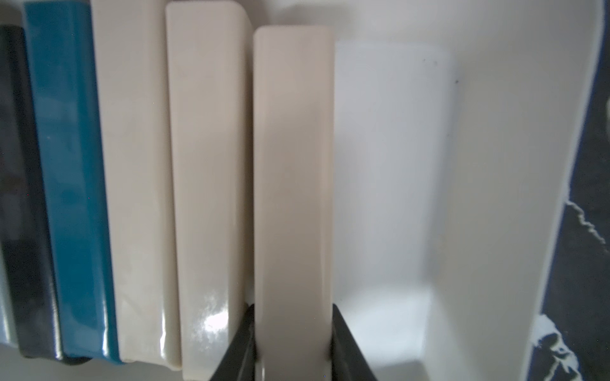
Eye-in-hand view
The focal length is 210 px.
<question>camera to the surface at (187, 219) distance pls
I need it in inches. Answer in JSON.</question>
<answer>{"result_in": 3.0}</answer>
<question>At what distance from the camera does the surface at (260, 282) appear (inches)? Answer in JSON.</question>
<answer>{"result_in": 2.8}</answer>
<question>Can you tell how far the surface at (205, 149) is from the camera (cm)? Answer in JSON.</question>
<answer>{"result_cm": 7.3}</answer>
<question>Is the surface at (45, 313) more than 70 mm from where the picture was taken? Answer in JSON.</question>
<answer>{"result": true}</answer>
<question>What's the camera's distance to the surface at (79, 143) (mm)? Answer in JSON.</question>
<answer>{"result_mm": 76}</answer>
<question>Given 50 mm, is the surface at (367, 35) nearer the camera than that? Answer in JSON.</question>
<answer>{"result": false}</answer>
